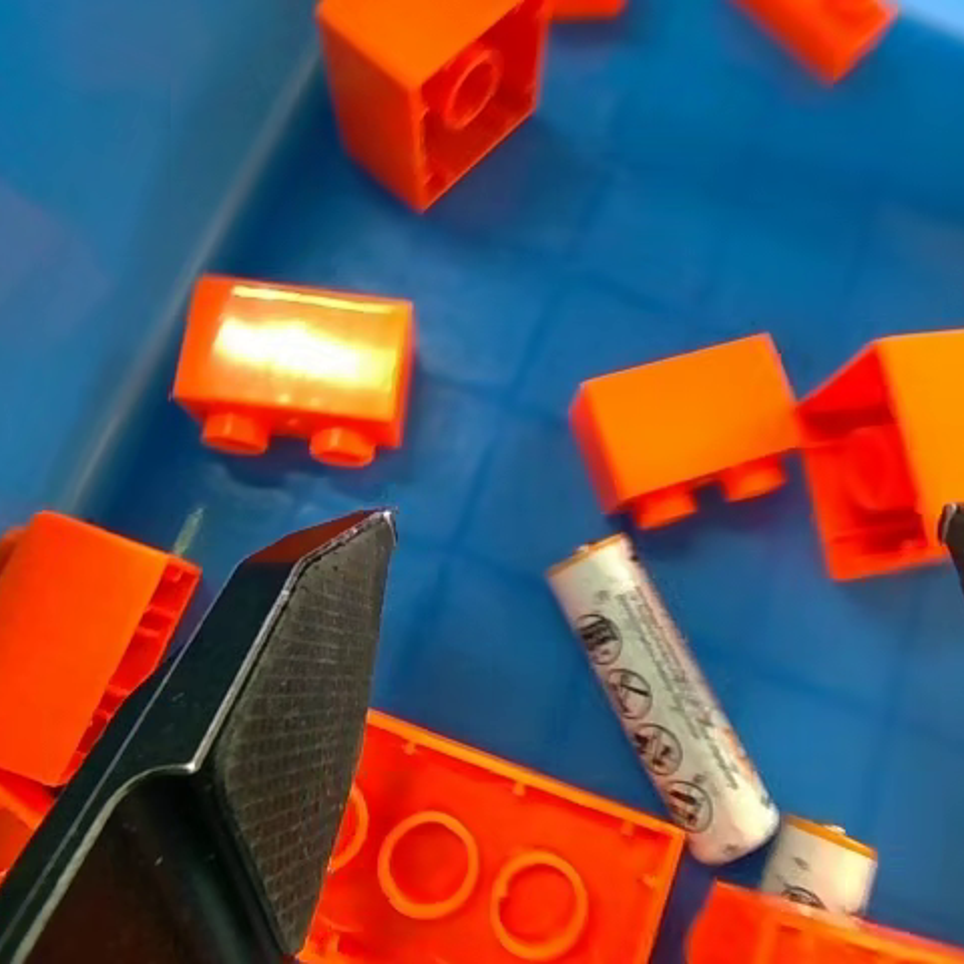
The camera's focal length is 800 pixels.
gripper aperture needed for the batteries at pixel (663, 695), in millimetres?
Something like 14 millimetres.
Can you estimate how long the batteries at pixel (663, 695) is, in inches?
Approximately 2.0 inches.
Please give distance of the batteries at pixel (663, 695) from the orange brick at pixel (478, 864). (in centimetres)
About 3.6 centimetres, straight-line.
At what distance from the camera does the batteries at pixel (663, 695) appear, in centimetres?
It's about 12.0 centimetres away.
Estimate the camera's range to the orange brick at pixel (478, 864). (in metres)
Roughly 0.108 metres from the viewpoint.
